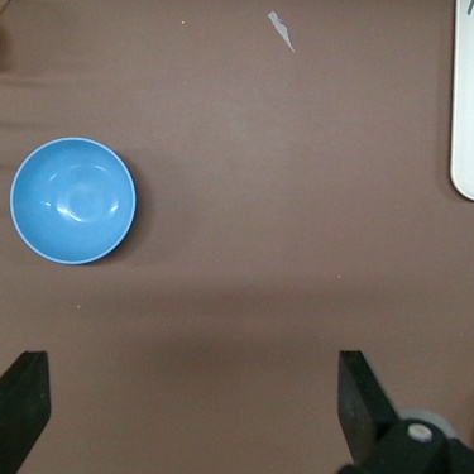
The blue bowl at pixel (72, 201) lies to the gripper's left.
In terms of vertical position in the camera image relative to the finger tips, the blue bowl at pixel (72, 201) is further up.
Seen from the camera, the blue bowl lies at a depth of 0.558 metres.
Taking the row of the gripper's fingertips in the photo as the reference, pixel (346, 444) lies below it.
